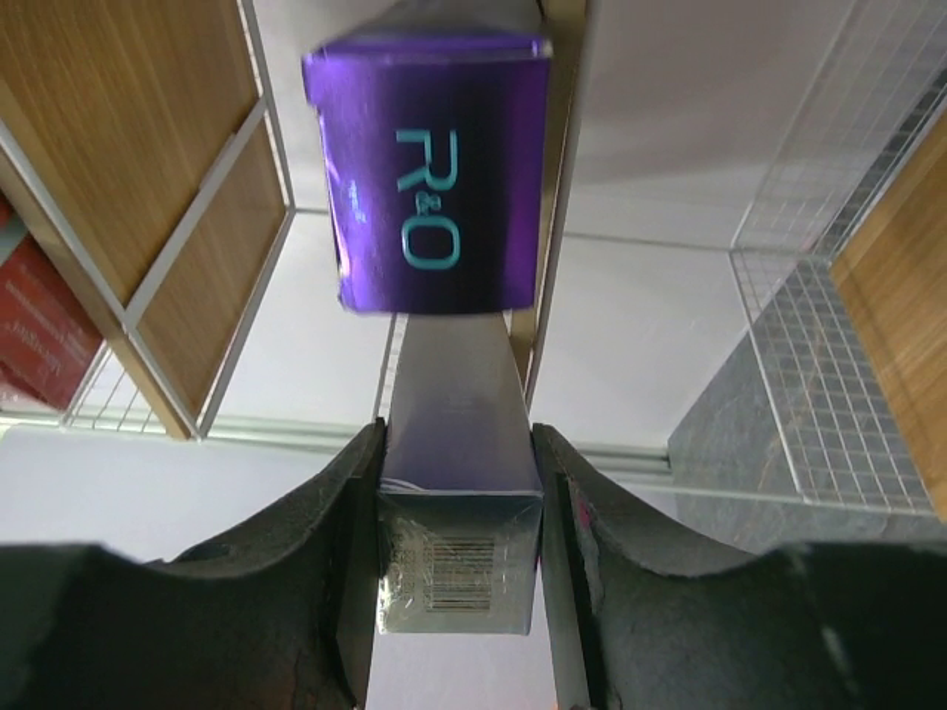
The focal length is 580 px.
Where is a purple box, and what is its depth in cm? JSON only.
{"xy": [429, 99], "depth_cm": 9.0}
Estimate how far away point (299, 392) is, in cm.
74.4
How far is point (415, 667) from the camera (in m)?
0.68
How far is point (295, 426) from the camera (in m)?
0.81
